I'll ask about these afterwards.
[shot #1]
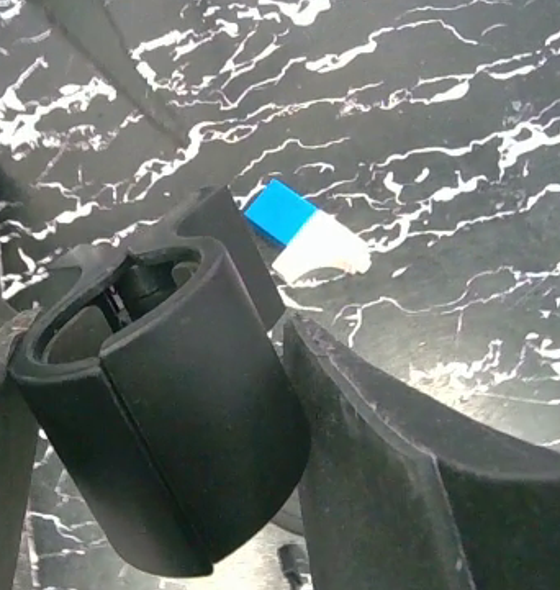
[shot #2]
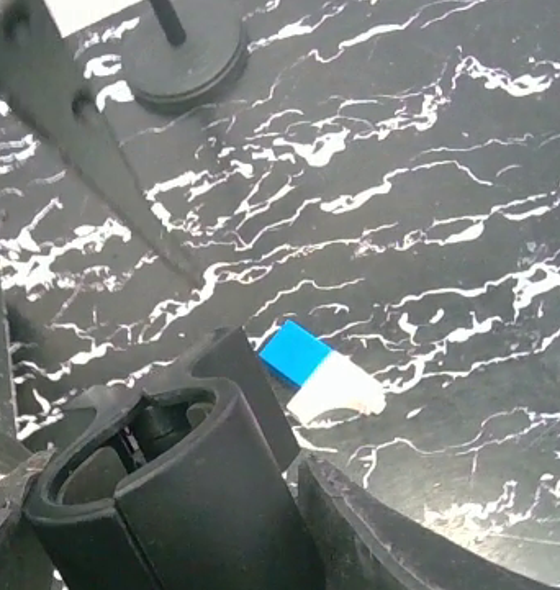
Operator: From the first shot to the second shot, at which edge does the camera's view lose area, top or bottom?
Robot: bottom
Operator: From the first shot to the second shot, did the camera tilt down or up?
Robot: up
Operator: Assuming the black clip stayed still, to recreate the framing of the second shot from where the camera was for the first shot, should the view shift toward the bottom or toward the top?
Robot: toward the top
